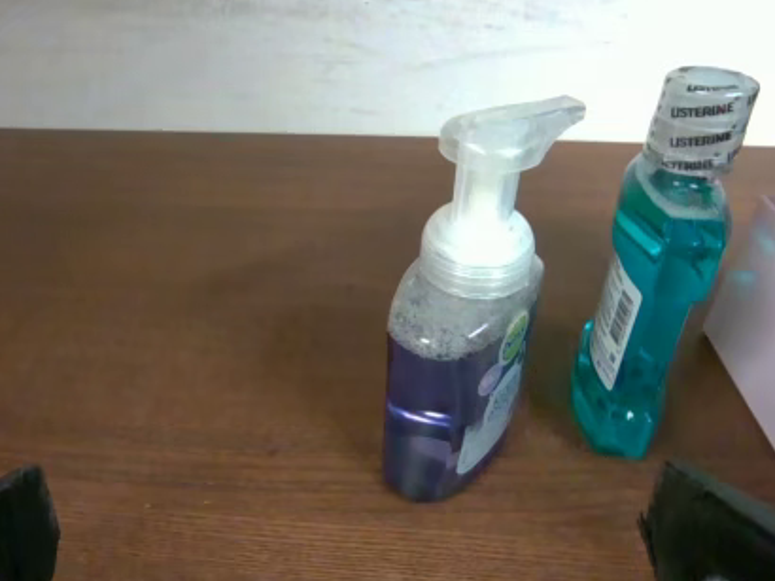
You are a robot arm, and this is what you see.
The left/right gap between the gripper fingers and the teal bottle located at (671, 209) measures 12 cm to the right.
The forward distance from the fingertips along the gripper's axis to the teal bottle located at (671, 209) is 15 cm.
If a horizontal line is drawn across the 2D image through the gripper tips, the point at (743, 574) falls below it.
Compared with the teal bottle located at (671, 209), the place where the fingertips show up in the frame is lower.
